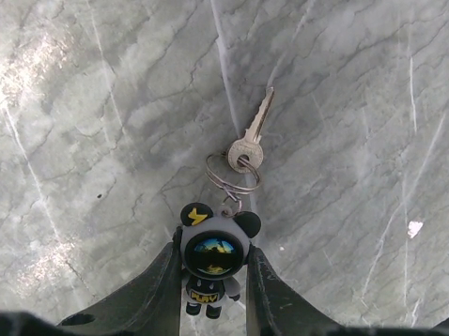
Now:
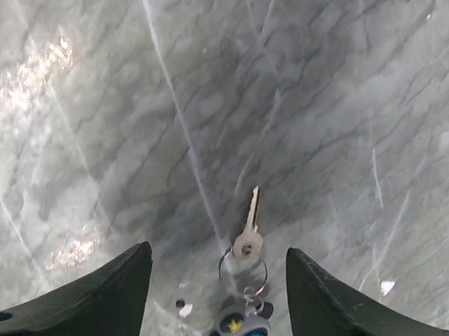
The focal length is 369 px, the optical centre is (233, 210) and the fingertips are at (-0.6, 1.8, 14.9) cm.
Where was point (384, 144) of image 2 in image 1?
[423, 54]
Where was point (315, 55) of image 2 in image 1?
out of view
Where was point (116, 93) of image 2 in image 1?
out of view
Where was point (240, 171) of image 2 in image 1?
[271, 71]
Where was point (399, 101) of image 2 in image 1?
[442, 5]
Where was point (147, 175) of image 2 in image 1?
[169, 65]
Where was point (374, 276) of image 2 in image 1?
[402, 214]
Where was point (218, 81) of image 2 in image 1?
out of view
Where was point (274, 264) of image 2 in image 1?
[300, 190]
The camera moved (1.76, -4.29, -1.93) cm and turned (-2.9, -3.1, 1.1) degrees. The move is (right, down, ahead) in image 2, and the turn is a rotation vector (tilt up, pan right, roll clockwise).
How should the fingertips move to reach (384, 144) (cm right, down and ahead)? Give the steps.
In image 1: (423, 54)
Lens distortion: small
Without the rotation = (423, 54) rotated by (2.9, 3.1, -1.1) degrees = (451, 22)
Shift in y = 22 - 144 = -122 px
Pixels from centre = 22 - 210 = -188 px
Depth = (focal length · move down - pixels from centre · move ahead) / shift = (369 · (-4.29) - (-188) · (-1.93)) / (-122) = (-1583.01 - 362.84) / (-122) = -1945.85 / (-122) = 15.9 cm
Right of the camera = (x - centre x) · depth / focal length = (384 - 233) · 15.9 / 369 = 6.5 cm
Down from the camera = (y - centre y) · depth / focal length = (144 - 210) · 15.9 / 369 = -2.8 cm
From the fingertips = (right, down, depth) - fingertips = (6.5, -2.8, 15.9) - (-0.6, 1.8, 14.9) = (7.1, -4.6, 1.0) cm
Between the fingers? no
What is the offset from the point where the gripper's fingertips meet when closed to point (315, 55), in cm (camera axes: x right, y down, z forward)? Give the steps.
In image 1: out of view, so can't triangulate
Depth ≈ 13.8 cm
Right of the camera = (x - centre x) · depth / focal length = (315 - 233) · 13.8 / 369 = 3.1 cm
Down from the camera = (y - centre y) · depth / focal length = (55 - 210) · 13.8 / 369 = -5.8 cm
From the fingertips = (right, down, depth) - fingertips = (3.1, -5.8, 13.8) - (-0.6, 1.8, 14.9) = (3.7, -7.6, -1.1) cm
Between the fingers? no
